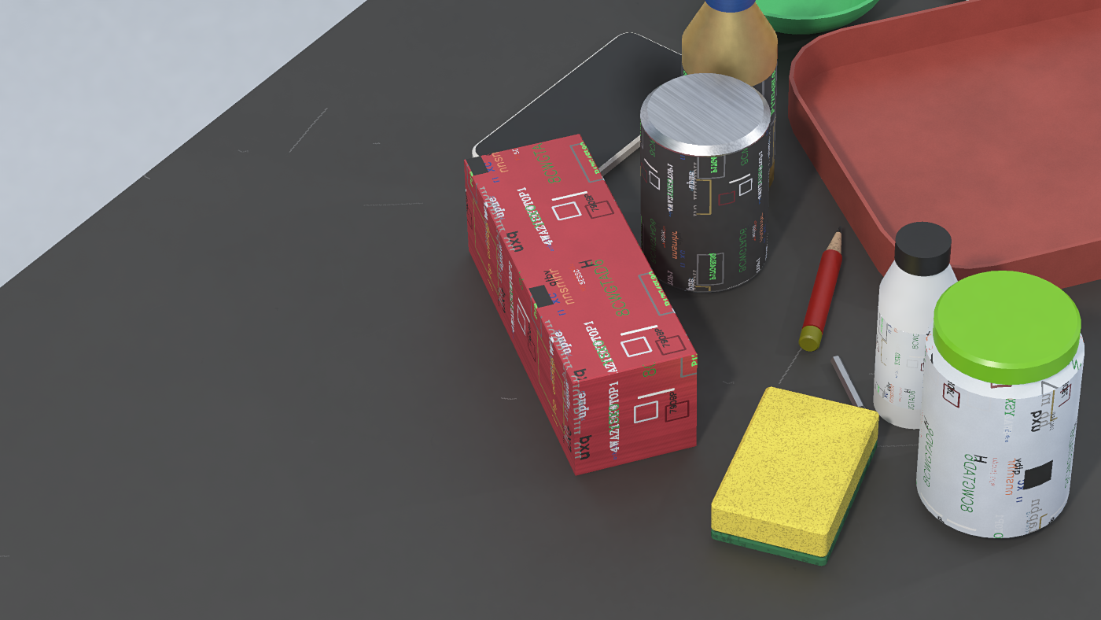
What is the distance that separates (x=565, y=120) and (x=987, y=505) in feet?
1.387

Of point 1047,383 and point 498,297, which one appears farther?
point 498,297

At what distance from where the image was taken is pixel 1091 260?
1953 millimetres

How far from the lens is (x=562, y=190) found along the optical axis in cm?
192.7

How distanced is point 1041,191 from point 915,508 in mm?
278

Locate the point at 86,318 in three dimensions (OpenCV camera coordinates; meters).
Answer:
(-0.269, 0.005, 1.962)

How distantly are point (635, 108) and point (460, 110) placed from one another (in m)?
0.109

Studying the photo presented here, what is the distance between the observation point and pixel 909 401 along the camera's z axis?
186.3 cm

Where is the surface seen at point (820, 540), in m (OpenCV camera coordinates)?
(0.143, 0.121, 1.786)

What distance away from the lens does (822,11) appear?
7.079 feet

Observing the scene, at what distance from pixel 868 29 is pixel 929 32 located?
4.3cm

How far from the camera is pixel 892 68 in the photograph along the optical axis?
2114 mm

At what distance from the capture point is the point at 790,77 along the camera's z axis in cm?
206.5

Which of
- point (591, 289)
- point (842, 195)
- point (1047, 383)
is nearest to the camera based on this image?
point (1047, 383)

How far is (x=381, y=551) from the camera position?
1816 millimetres

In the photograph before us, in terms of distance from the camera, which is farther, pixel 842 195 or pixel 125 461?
pixel 842 195

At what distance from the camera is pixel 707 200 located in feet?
6.276
